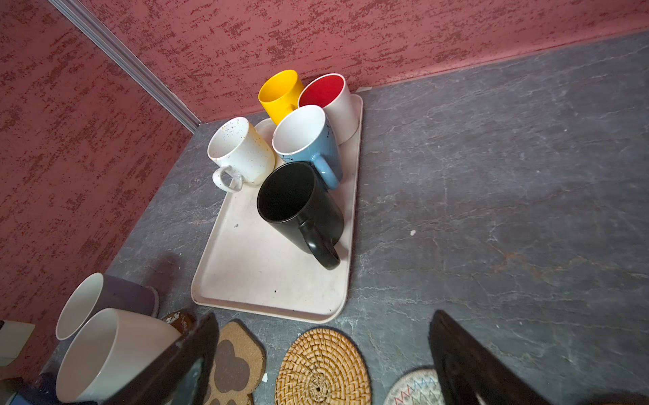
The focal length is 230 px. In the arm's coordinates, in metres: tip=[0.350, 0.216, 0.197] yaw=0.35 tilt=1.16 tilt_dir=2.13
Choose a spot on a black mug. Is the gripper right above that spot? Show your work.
Black mug: pixel (316, 220)
Spot straight below the gripper: (397, 355)
Offset right in the picture: about -0.053 m
Offset up in the picture: about 0.123 m
Picture right, in the arm's axes = (cos(yaw), sin(yaw)) = (cos(0.35), sin(0.35)) = (0.939, 0.343)
Picture up, in the arm's axes = (-sin(yaw), cos(yaw)) = (-0.343, 0.939)
Move = offset right * picture right + offset up * picture up = -0.053 * (0.939, 0.343) + 0.123 * (-0.343, 0.939) = (-0.092, 0.097) m
New position = tip + move = (0.350, 0.216) + (-0.092, 0.097) = (0.258, 0.313) m
Length of the move = sqrt((-0.092)^2 + 0.097^2) = 0.134 m
Lined up (within 0.02 m)? 0.134 >= 0.02, so no
